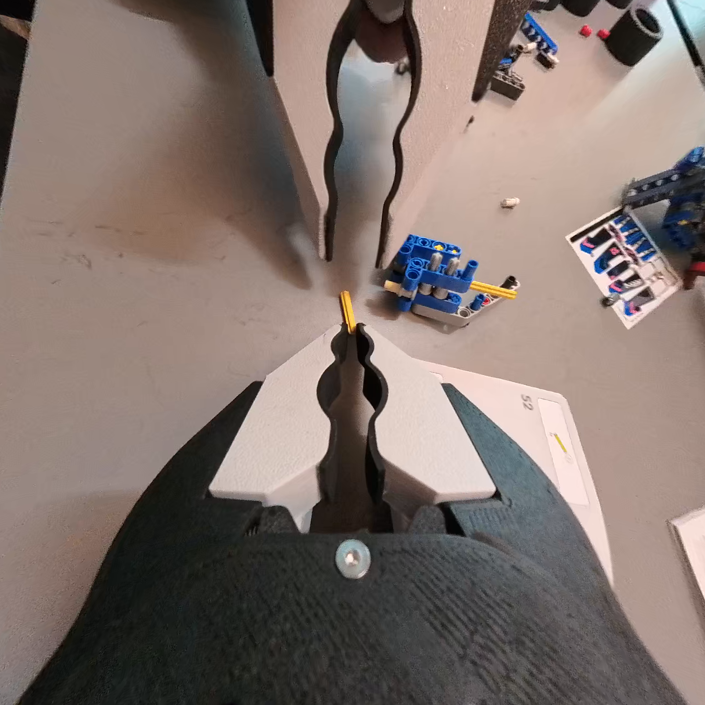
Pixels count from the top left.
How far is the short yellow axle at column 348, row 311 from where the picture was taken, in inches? 6.0
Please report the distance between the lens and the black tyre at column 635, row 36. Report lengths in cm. 27.5
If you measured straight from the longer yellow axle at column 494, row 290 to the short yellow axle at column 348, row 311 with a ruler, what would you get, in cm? 7.6
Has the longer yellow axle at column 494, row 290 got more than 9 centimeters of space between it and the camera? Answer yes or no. Yes
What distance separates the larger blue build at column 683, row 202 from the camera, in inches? 8.6
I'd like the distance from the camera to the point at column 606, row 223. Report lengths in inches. 9.1
